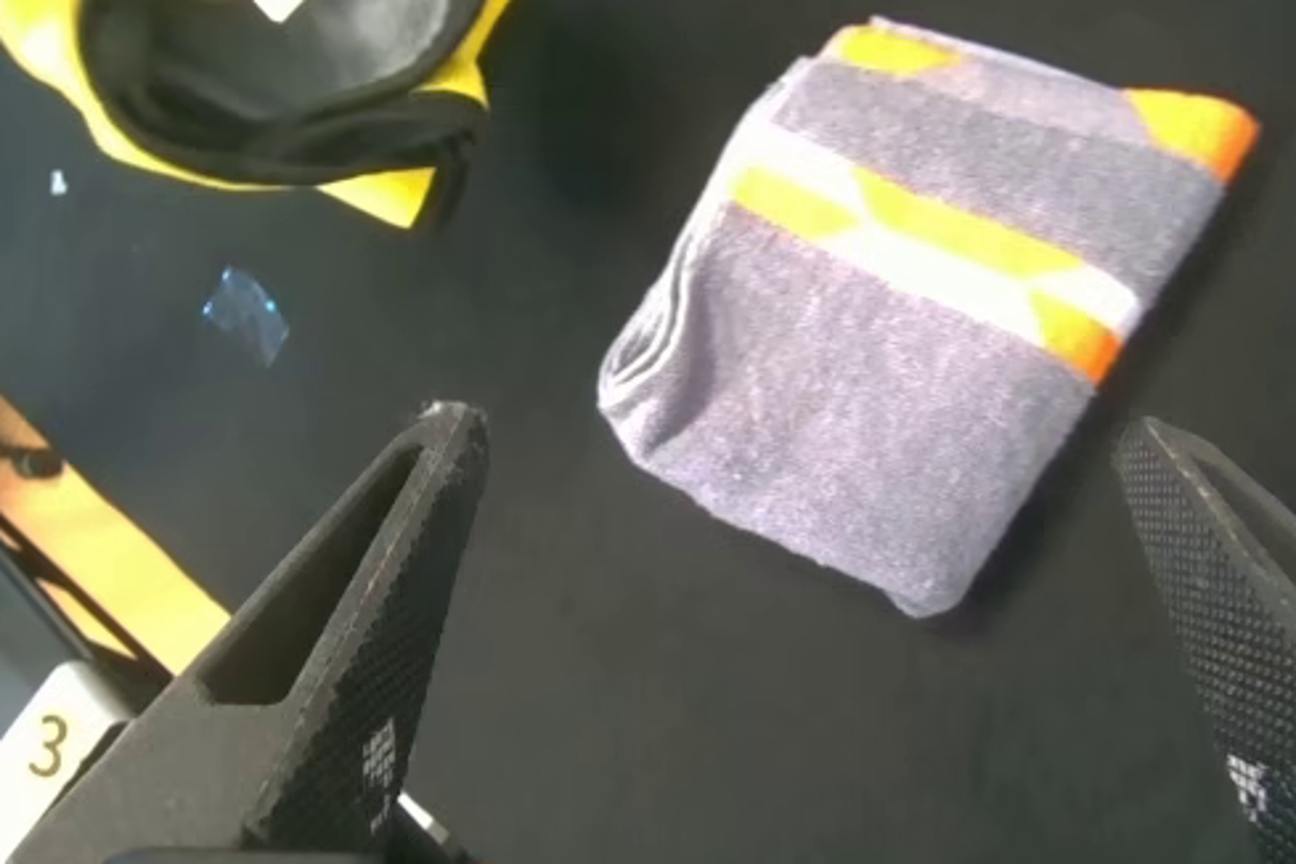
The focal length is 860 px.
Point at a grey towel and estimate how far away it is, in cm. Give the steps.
Pixel: (955, 205)
Edges: (745, 528), (1040, 65)
Span in the image = √((1040 − 745)² + (528 − 65)²) = 549 px
Actual span ≈ 20.4 cm
Distance = focal length × actual span / span in the image = 860 × 20.4 / 549 = 32.0 cm
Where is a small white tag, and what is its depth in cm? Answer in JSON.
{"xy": [72, 711], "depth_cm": 48.6}
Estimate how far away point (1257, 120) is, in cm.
31.0
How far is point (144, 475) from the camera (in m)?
0.498
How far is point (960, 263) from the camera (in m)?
0.305
